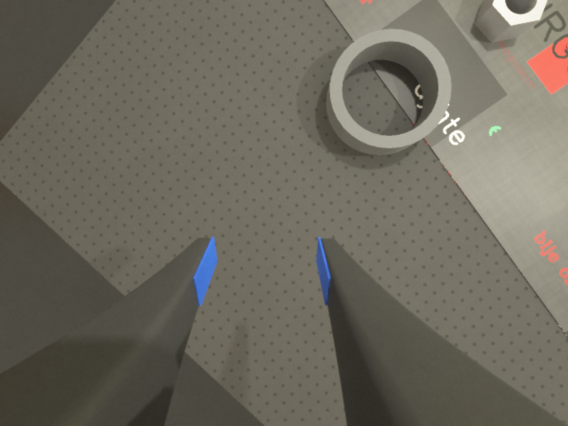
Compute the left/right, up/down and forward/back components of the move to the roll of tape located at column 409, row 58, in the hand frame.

Right by 115 millimeters, up by 79 millimeters and forward by 164 millimeters

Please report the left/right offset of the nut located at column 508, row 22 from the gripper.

Right by 188 millimeters

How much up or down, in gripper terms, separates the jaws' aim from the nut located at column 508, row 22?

Up by 103 millimeters

